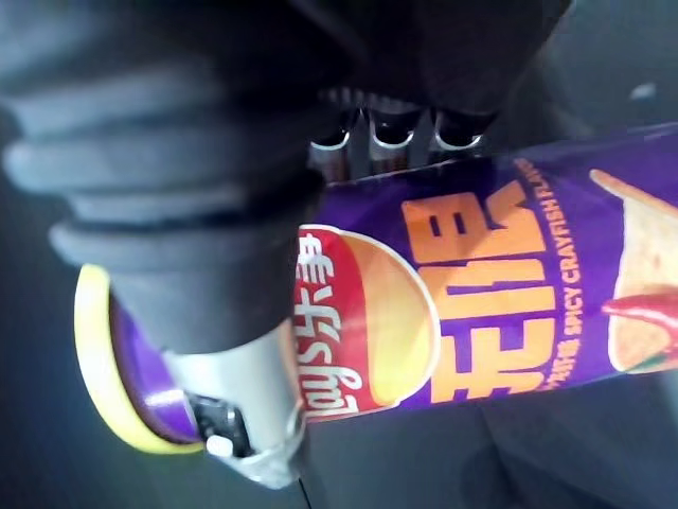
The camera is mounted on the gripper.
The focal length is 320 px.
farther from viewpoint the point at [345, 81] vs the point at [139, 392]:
the point at [139, 392]
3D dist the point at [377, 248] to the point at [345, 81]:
4.6 centimetres
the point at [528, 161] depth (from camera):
9.8 centimetres
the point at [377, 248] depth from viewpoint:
9.0 centimetres
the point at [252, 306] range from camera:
6.1 centimetres
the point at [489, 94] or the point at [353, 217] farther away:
the point at [353, 217]
